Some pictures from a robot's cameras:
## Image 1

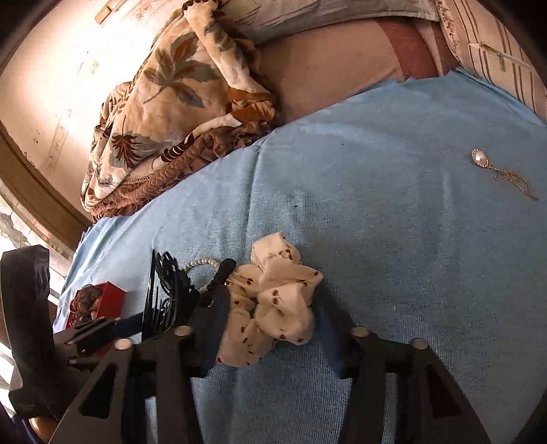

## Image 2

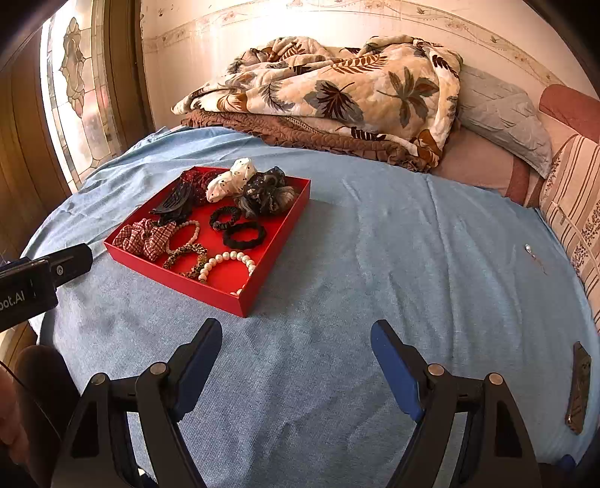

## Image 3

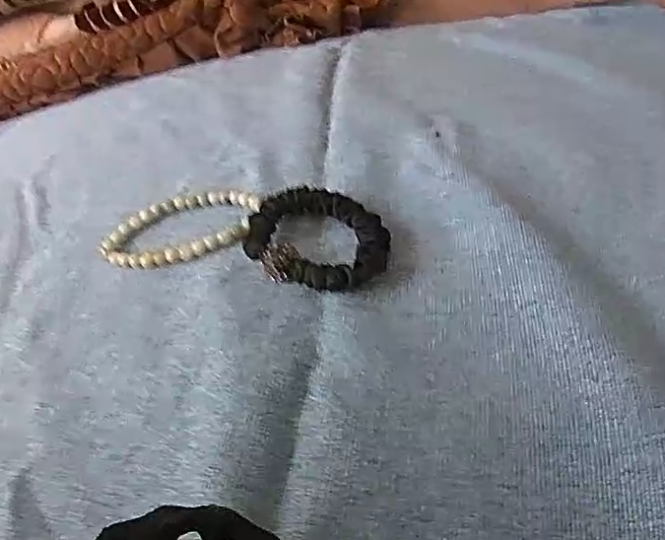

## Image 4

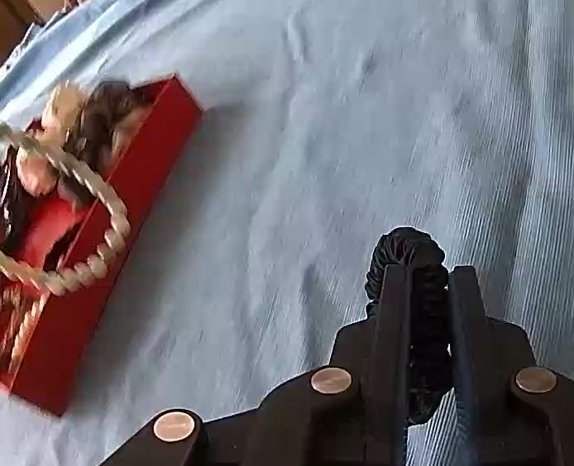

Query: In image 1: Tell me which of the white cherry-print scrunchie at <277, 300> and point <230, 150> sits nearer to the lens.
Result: The white cherry-print scrunchie at <277, 300>
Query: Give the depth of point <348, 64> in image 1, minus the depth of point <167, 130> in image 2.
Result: -41.9 cm
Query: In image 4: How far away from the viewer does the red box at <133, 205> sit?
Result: Approximately 30.8 cm
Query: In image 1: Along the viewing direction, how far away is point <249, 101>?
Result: Approximately 30.2 cm
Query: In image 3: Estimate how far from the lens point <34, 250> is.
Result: Approximately 27.1 cm
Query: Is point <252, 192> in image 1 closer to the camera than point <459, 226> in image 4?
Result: No
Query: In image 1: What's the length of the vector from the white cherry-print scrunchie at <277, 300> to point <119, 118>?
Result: Approximately 46.2 cm
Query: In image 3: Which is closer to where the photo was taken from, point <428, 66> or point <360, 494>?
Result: Point <360, 494>
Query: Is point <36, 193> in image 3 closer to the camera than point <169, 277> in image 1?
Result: No
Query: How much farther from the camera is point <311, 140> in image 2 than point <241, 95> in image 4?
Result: 19.0 cm
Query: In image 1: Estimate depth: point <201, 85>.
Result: Approximately 27.3 cm
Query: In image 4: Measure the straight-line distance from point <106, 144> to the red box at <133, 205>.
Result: Approximately 4.9 cm
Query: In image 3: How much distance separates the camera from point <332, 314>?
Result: Approximately 19.7 cm
